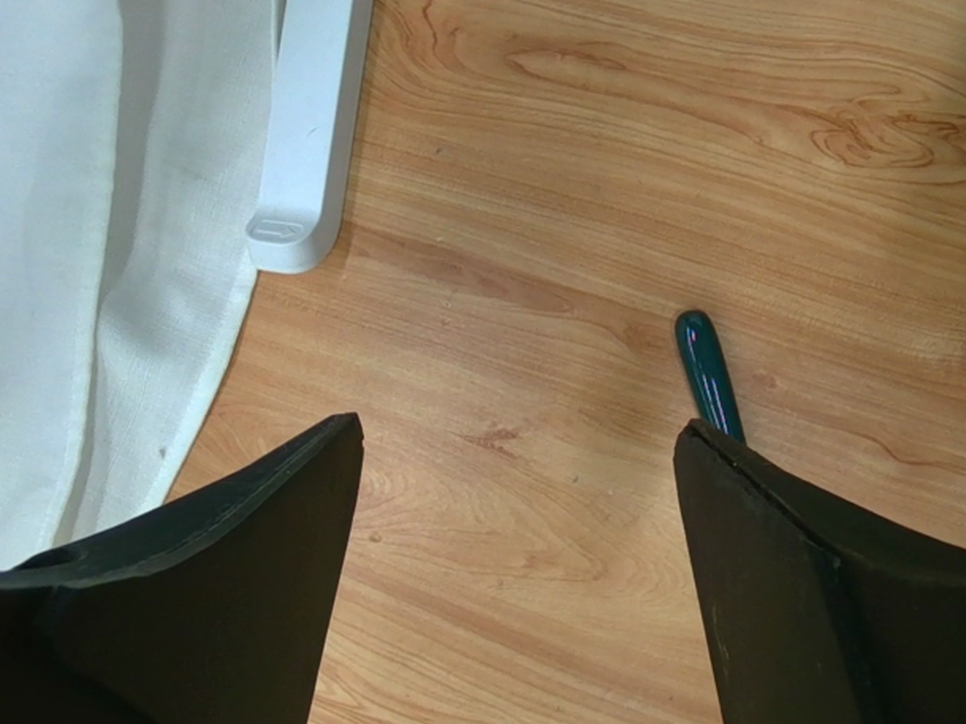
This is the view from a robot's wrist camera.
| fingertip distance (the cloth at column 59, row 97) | 297mm |
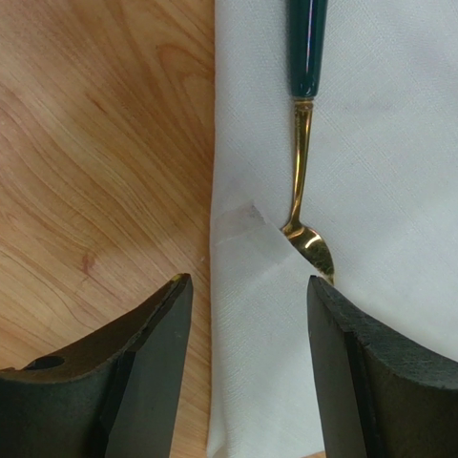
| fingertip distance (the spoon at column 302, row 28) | 95mm |
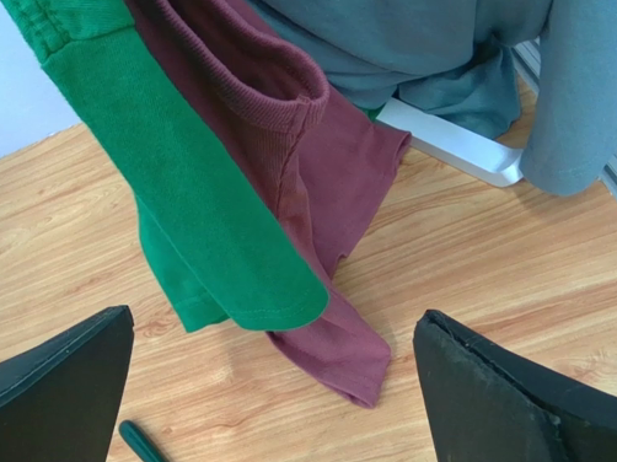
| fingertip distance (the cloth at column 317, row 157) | 320mm |
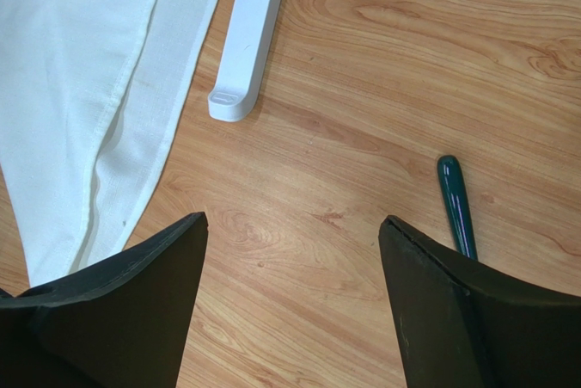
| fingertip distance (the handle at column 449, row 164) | 152mm |
